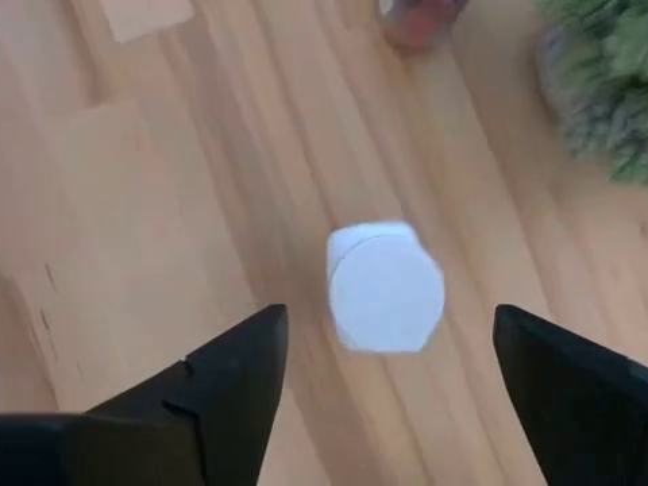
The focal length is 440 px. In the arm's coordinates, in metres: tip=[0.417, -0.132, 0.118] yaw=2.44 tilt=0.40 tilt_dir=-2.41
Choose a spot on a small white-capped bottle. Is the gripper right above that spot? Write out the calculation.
Small white-capped bottle: at (385, 286)
Where the gripper would land: (380, 305)
Gap right in the picture ≈ 0.001 m
Gap up in the picture ≈ 0.006 m
Picture right, in the arm's axes = (cos(yaw), sin(yaw)) = (cos(2.44), sin(2.44)) = (-0.764, 0.645)
Picture up, in the arm's axes = (-sin(yaw), cos(yaw)) = (-0.645, -0.764)
Move = gap right · picture right + gap up · picture up = 0.001 · (-0.764, 0.645) + 0.006 · (-0.645, -0.764) = (-0.005, -0.004) m
New position = tip + move = (0.417, -0.132) + (-0.005, -0.004) = (0.412, -0.136) m
Length of the move = √((-0.005)² + (-0.004)²) = 0.006 m
Lined up (within 0.02 m)? 0.006 < 0.02, so yes
